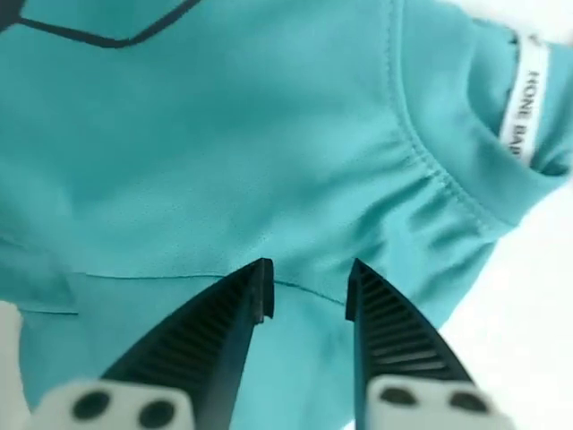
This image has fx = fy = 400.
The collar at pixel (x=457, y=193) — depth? Roughly 5.7 inches.
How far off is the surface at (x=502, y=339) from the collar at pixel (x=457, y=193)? 2.7 inches or so.
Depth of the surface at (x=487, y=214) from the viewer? Roughly 5.8 inches.
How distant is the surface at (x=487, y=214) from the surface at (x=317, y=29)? Close to 3.5 inches.
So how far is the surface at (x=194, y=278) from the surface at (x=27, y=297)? Just about 2.5 inches.
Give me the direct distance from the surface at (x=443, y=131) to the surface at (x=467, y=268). Roughly 2.1 inches.
